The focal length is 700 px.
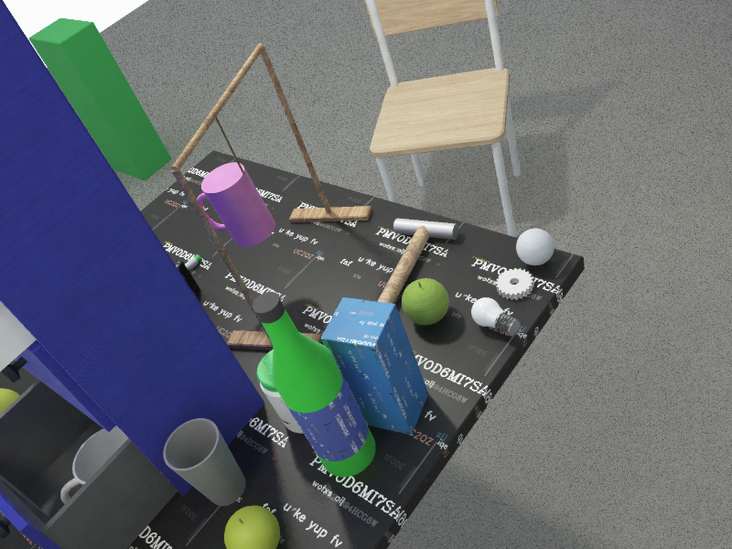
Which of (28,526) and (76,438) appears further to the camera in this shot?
(76,438)

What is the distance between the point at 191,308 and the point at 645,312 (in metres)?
1.61

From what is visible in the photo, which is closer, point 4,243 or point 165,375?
point 4,243

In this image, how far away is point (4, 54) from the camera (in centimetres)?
63.1

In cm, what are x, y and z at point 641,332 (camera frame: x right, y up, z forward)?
(80.9, -17.0, 204.8)

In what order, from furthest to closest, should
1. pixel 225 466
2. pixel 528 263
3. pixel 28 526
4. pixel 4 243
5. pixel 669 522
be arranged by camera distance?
pixel 669 522 > pixel 528 263 > pixel 225 466 > pixel 28 526 > pixel 4 243

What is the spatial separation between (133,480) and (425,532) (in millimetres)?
1089

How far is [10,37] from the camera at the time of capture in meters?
0.63

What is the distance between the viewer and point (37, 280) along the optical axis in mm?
714

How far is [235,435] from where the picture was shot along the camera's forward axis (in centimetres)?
100.8

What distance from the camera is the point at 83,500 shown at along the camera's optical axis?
2.775 feet

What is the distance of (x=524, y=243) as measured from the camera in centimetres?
104.9

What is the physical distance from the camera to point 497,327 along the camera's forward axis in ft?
3.25

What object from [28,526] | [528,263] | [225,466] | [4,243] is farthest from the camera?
[528,263]

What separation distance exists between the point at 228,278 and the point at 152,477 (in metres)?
0.43

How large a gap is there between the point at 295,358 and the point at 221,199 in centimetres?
35.3

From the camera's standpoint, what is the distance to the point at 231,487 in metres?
0.91

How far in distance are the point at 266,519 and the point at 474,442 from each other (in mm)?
1196

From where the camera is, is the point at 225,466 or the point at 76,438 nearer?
the point at 225,466

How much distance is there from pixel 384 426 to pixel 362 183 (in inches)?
82.74

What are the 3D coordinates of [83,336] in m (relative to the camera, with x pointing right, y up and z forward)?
(-0.312, -0.068, 0.773)

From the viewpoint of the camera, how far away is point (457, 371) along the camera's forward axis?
980 mm

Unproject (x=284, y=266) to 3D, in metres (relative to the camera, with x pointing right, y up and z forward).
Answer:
(-0.146, 0.014, 1.247)
